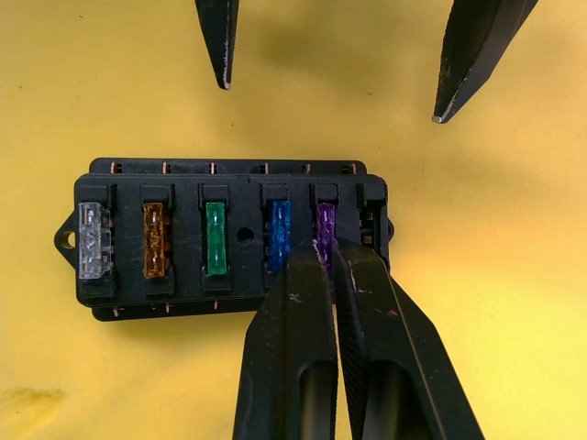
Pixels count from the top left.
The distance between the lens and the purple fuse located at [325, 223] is 113 mm.
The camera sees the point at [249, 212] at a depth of 113 mm.
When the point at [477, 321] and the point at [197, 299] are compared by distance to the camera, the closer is the point at [197, 299].
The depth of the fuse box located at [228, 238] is 112 mm.
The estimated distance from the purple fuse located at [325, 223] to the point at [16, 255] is 106 mm.
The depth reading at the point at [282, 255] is 112 mm.
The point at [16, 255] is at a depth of 121 mm.
